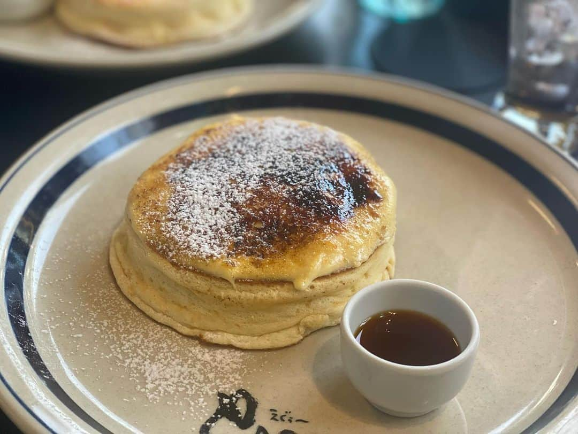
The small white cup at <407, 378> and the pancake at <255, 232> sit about 9.6 cm from each other.
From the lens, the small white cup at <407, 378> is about 35.9 cm away.
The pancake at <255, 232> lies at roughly 41.1 cm from the camera.
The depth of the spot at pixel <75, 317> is 41.9 cm.
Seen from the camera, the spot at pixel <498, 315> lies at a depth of 42.2 cm.
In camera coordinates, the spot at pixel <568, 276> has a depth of 43.6 cm.
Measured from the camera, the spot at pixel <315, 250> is 40.1 cm away.
